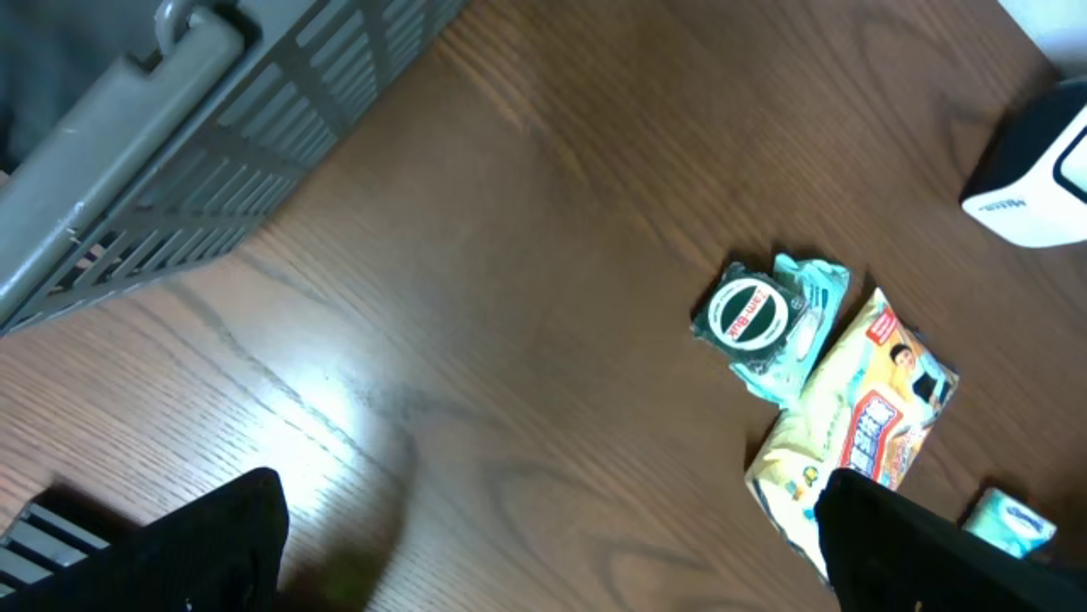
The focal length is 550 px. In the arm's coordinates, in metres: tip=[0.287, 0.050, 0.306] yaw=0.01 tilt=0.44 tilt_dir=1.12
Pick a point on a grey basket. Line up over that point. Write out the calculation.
Grey basket: pixel (228, 150)
Where the gripper would land: (455, 324)
Offset right in the picture ≈ -0.091 m
Offset up in the picture ≈ 0.083 m
Picture right, in the arm's axes = (cos(yaw), sin(yaw)) = (cos(0.01), sin(0.01)) = (1.000, 0.010)
Picture up, in the arm's axes = (-sin(yaw), cos(yaw)) = (-0.010, 1.000)
Move = offset right · picture right + offset up · picture up = -0.091 · (1.000, 0.010) + 0.083 · (-0.010, 1.000) = (-0.092, 0.082) m
Target = tip + move = (0.287, 0.050) + (-0.092, 0.082) = (0.195, 0.132) m
Distance to move = √((-0.092)² + 0.082²) = 0.123 m
Lined up before the move (within 0.02 m)? 0.123 ≥ 0.02, so no
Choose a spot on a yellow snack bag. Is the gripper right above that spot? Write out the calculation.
Yellow snack bag: pixel (880, 385)
Where the gripper would land: (455, 324)
Offset right in the picture ≈ 0.332 m
Offset up in the picture ≈ -0.048 m
Picture right, in the arm's axes = (cos(yaw), sin(yaw)) = (cos(0.01), sin(0.01)) = (1.000, 0.010)
Picture up, in the arm's axes = (-sin(yaw), cos(yaw)) = (-0.010, 1.000)
Move = offset right · picture right + offset up · picture up = 0.332 · (1.000, 0.010) + (-0.048) · (-0.010, 1.000) = (0.332, -0.045) m
Target = tip + move = (0.287, 0.050) + (0.332, -0.045) = (0.619, 0.005) m
Distance to move = √(0.332² + (-0.045)²) = 0.335 m
Lined up (within 0.02 m)? 0.335 ≥ 0.02, so no
